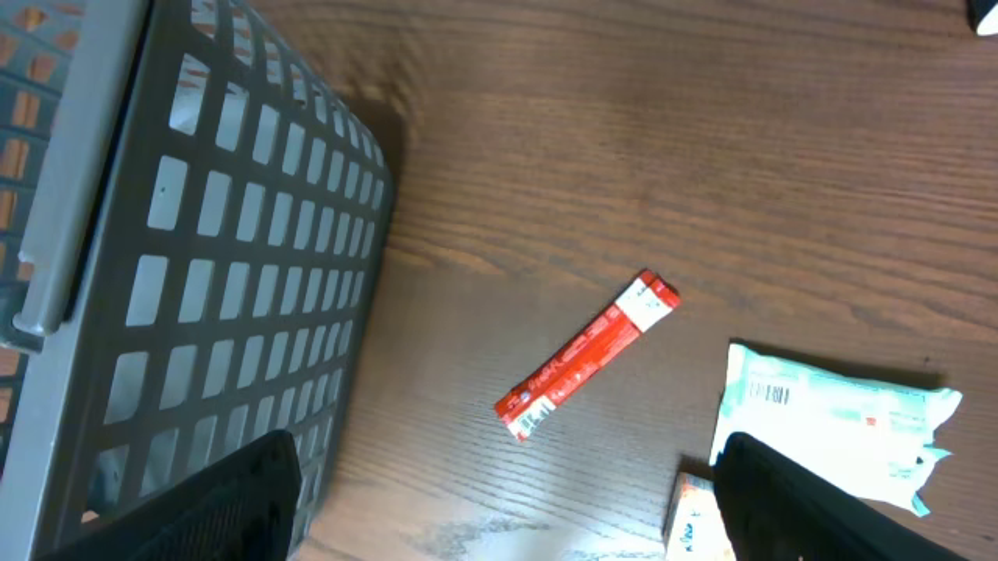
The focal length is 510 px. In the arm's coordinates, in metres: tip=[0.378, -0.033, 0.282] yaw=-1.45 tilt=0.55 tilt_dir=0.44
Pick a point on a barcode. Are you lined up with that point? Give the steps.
Barcode: pixel (767, 391)
Spot straight below the gripper: (574, 351)
Gap right in the image ≈ 0.129 m
Gap up in the image ≈ -0.024 m
Image right, in the arm's axes = (cos(yaw), sin(yaw)) = (cos(-1.45), sin(-1.45)) = (0.121, -0.993)
Image up, in the arm's axes = (-sin(yaw), cos(yaw)) = (0.993, 0.121)
Move = gap right * image right + gap up * image up = 0.129 * (0.121, -0.993) + (-0.024) * (0.993, 0.121) = (-0.008, -0.131) m
Target = tip + move = (0.378, -0.033) + (-0.008, -0.131) = (0.370, -0.164) m
Distance to move = sqrt((-0.008)^2 + (-0.131)^2) = 0.131 m
Lined up (within 0.02 m)? 0.131 >= 0.02, so no
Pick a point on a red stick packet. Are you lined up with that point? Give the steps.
Red stick packet: pixel (646, 303)
Spot straight below the gripper: (574, 351)
Gap right in the image ≈ 0.052 m
Gap up in the image ≈ 0.036 m
Image right, in the arm's axes = (cos(yaw), sin(yaw)) = (cos(-1.45), sin(-1.45)) = (0.121, -0.993)
Image up, in the arm's axes = (-sin(yaw), cos(yaw)) = (0.993, 0.121)
Move = gap right * image right + gap up * image up = 0.052 * (0.121, -0.993) + 0.036 * (0.993, 0.121) = (0.042, -0.047) m
Target = tip + move = (0.378, -0.033) + (0.042, -0.047) = (0.420, -0.080) m
Distance to move = sqrt(0.042^2 + (-0.047)^2) = 0.063 m
Lined up (within 0.02 m)? 0.063 >= 0.02, so no
